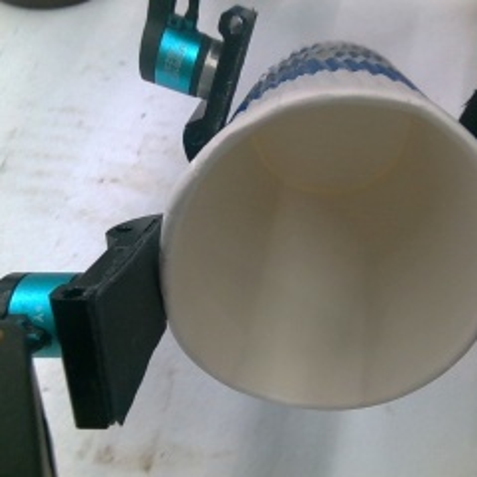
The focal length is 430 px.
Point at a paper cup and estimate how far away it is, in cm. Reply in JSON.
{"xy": [334, 269], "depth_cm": 12.8}
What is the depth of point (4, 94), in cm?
25.3
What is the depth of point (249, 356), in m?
0.10
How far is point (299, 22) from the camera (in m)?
0.29
